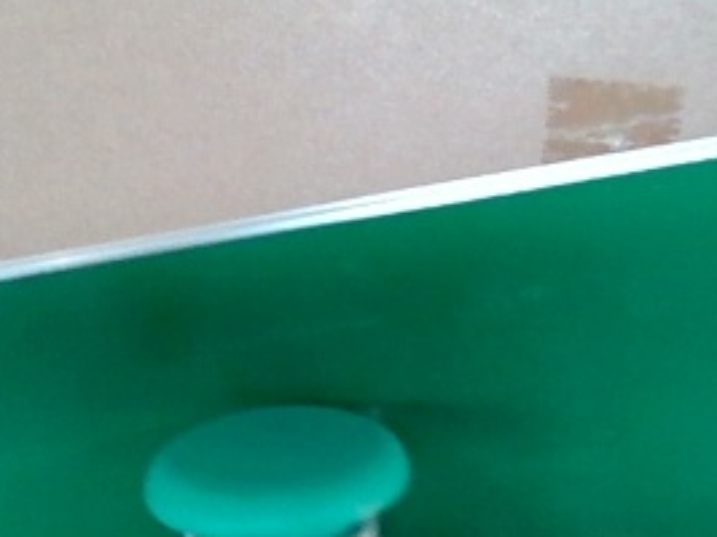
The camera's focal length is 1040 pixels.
**Question:** camera to pixel (65, 240) distance pls
Roughly is fine.
**Answer:** about 24 centimeters

**Question:** What's the depth to pixel (371, 191)? Roughly is fine.
**Answer:** about 23 centimeters

**Question:** If I'm looking through this camera, how far away is pixel (240, 393)? Roughly is fine.
**Answer:** about 17 centimeters

**Question:** Pixel (371, 191) from pixel (425, 393), distance? Roughly is fine.
**Answer:** about 8 centimeters

